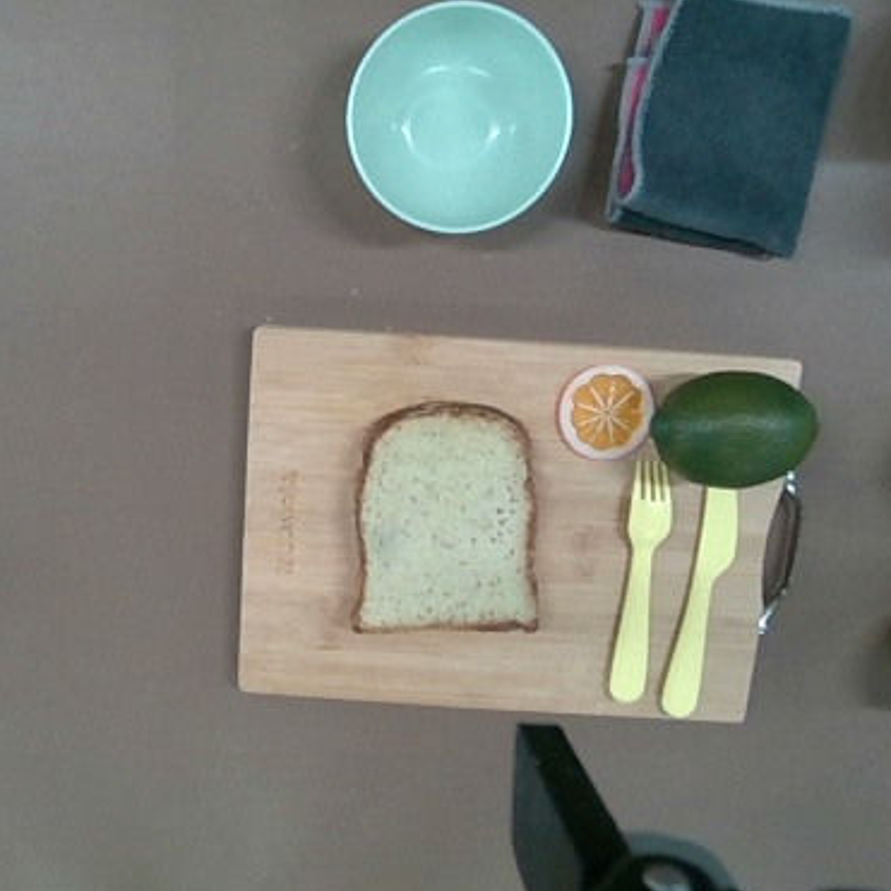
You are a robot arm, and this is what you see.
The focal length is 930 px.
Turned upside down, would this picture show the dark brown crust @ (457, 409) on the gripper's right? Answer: No
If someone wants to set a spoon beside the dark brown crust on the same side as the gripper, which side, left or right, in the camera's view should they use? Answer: Left
